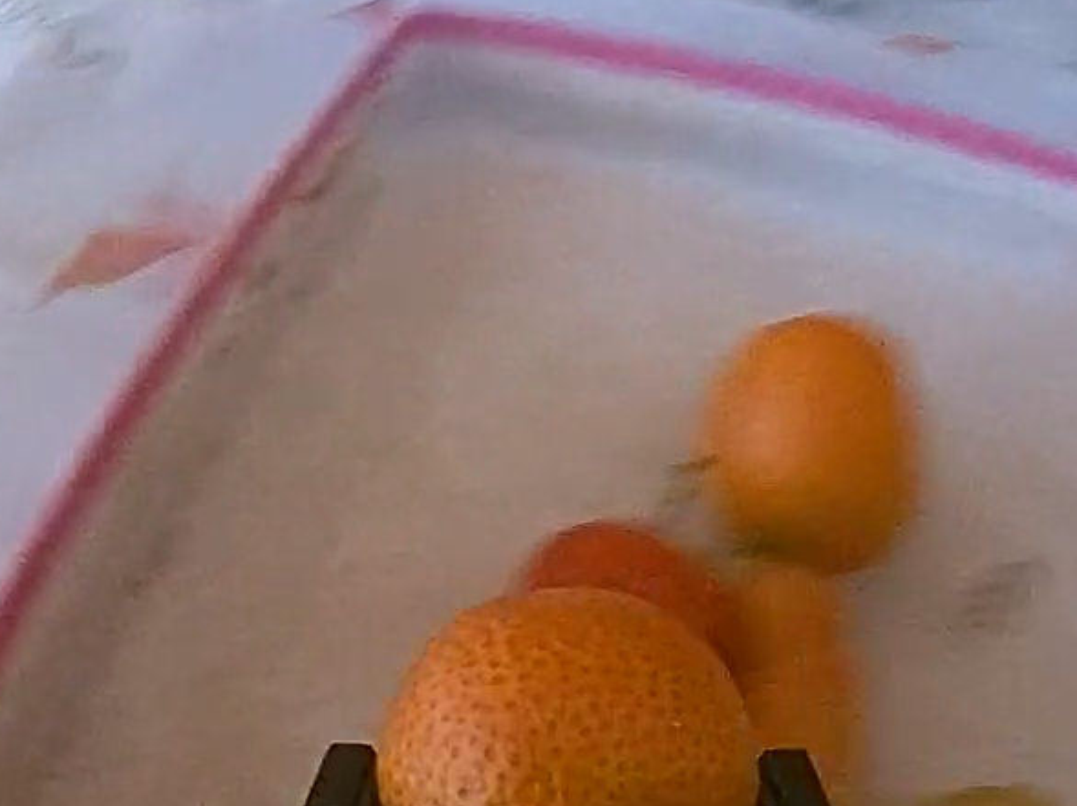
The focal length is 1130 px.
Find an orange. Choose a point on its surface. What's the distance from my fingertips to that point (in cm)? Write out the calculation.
Where the fingertips would meet: pixel (562, 770), depth ≈ 13.1 cm
Orange: pixel (567, 752), depth ≈ 10.0 cm
Ahead = object depth - fingertip depth = 10.0 - 13.1 = -3.1 cm
Right of the fingertips ≈ 0.1 cm
Down from the fingertips ≈ -1.0 cm
Distance = √(ahead² + right² + down²) = √((-3.1)² + 0.1² + (-1.0)²) = 3.3 cm
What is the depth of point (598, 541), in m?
0.16
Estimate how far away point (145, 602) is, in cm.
16.7
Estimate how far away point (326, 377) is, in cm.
20.3
